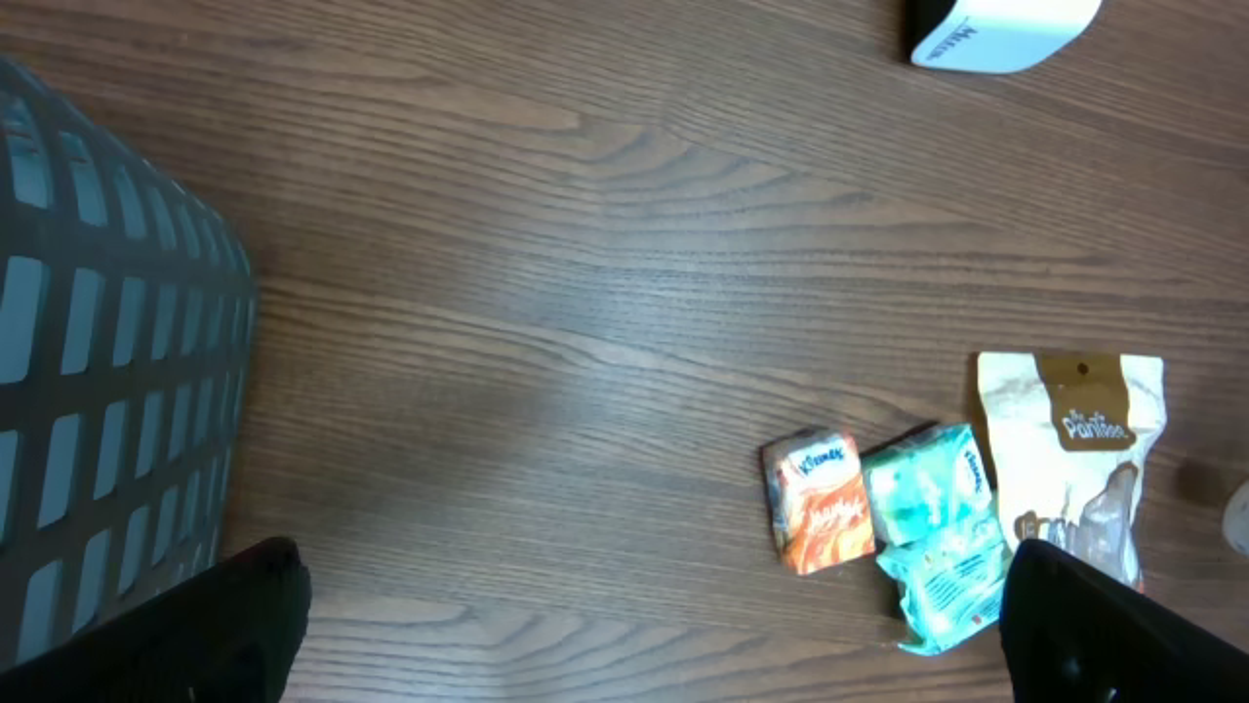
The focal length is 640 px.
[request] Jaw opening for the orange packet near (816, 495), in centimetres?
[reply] 6 centimetres
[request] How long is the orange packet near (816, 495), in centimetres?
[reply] 8 centimetres
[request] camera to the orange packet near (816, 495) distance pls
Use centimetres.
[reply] 36 centimetres
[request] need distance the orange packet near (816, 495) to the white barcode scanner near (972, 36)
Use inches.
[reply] 11 inches
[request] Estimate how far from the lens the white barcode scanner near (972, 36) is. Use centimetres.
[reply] 37 centimetres
